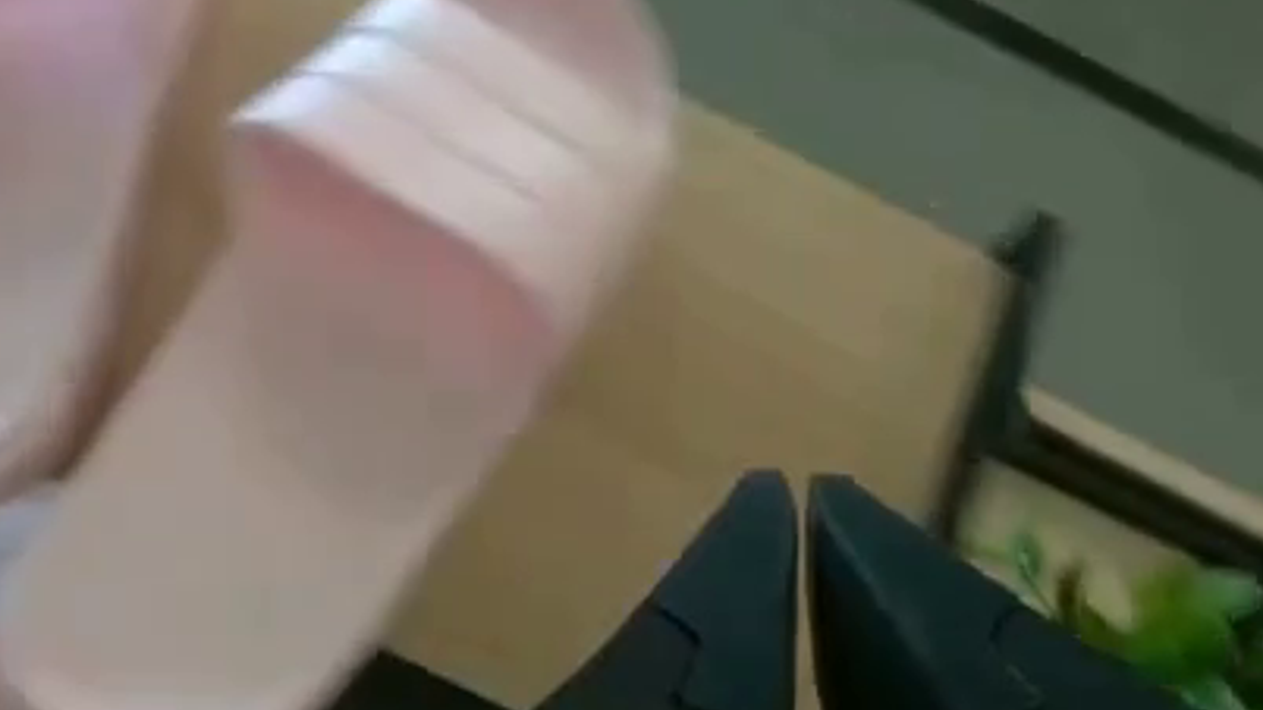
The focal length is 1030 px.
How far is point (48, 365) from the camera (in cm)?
23.6
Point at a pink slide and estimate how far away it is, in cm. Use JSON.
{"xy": [453, 155], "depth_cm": 25.9}
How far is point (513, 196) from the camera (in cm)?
26.2
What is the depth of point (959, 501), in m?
0.326
